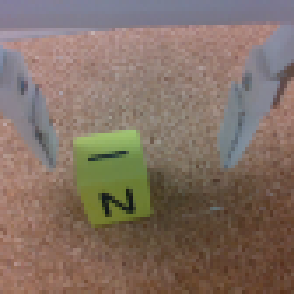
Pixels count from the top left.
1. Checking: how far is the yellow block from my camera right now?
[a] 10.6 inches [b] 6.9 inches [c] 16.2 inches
[b] 6.9 inches
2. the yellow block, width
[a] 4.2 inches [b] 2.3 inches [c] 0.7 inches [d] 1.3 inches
[d] 1.3 inches
